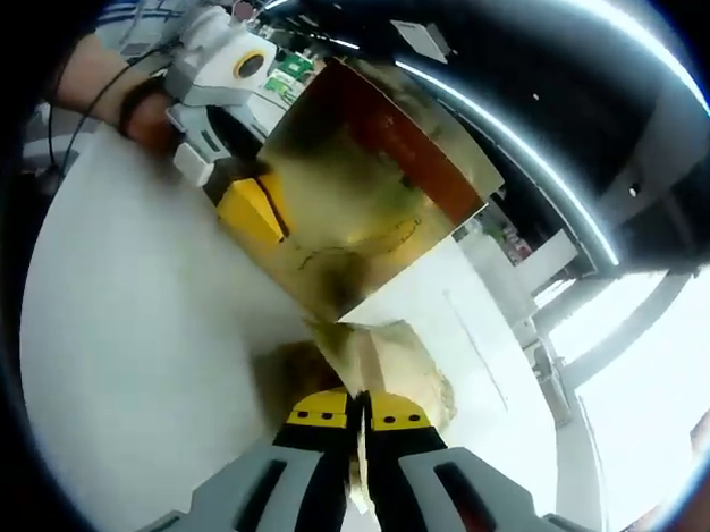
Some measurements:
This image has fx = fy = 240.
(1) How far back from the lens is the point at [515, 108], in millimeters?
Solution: approx. 2417 millimeters
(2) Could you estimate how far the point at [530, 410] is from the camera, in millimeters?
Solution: approx. 440 millimeters
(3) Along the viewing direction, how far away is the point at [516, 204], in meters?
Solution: approx. 4.670 meters
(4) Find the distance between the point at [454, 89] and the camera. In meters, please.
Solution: approx. 3.355 meters
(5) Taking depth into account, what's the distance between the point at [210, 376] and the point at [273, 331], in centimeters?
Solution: approx. 5.6 centimeters
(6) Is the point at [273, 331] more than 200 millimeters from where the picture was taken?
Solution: no
